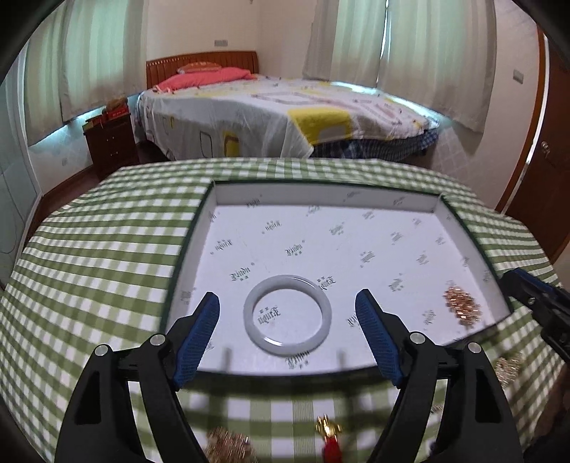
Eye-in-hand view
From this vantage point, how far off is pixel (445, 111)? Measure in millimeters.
Roughly 1041 mm.
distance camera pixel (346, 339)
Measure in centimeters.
Roughly 15.4 cm.
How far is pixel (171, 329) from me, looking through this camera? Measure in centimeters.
Roughly 7.7 cm.
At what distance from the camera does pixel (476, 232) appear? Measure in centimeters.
Roughly 27.3 cm.
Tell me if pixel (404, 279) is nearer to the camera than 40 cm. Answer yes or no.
Yes.
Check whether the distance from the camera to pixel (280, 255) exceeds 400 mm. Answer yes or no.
No.
